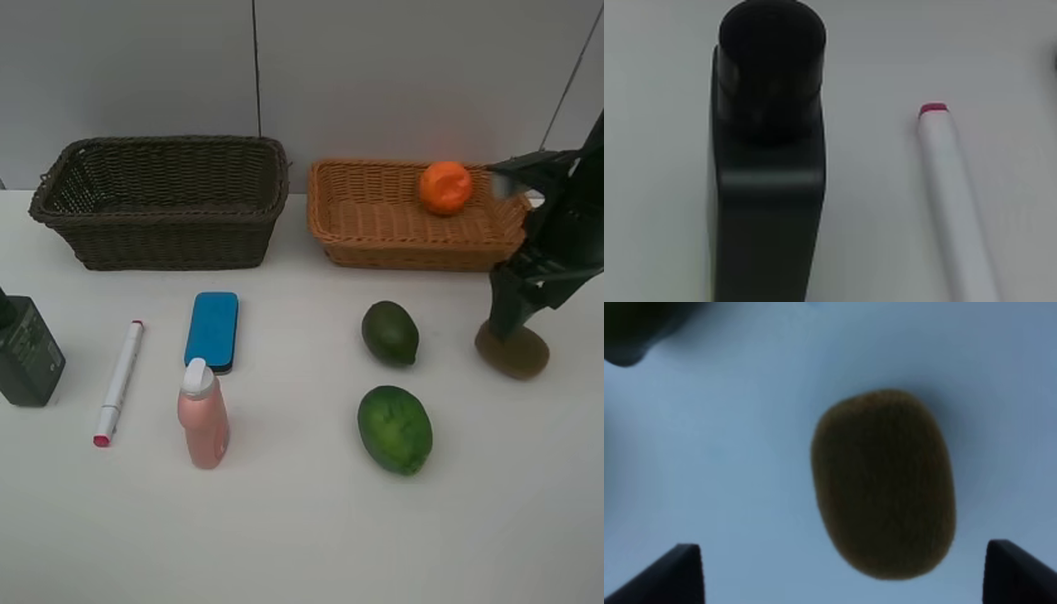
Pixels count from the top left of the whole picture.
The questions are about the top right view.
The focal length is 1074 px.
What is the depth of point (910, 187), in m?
0.460
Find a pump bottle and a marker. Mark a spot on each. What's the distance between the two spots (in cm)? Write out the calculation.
Pump bottle: pixel (766, 193), depth ≈ 33.2 cm
Marker: pixel (968, 265), depth ≈ 42.2 cm
Difference in the image plane ≈ 8.8 cm
Depth difference = 42.2 - 33.2 = 9.0 cm
Straight-line distance = √(difference in the image plane² + depth difference²) = √(8.8² + 9.0²) = 12.6 cm
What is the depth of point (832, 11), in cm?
52.2
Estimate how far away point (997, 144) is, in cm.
47.6
